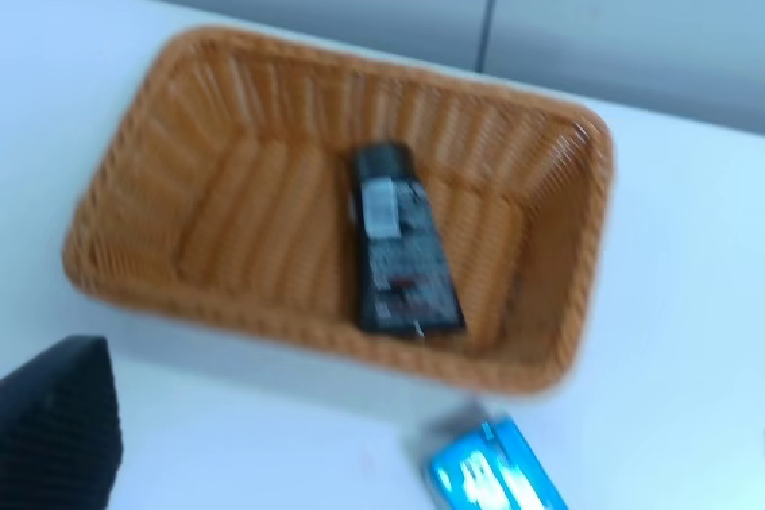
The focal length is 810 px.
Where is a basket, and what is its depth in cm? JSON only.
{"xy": [150, 173], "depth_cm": 51.4}
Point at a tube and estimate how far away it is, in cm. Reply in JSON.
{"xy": [398, 242], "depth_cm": 50.3}
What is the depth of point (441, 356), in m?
0.438
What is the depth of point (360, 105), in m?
0.539
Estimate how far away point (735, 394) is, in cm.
53.2
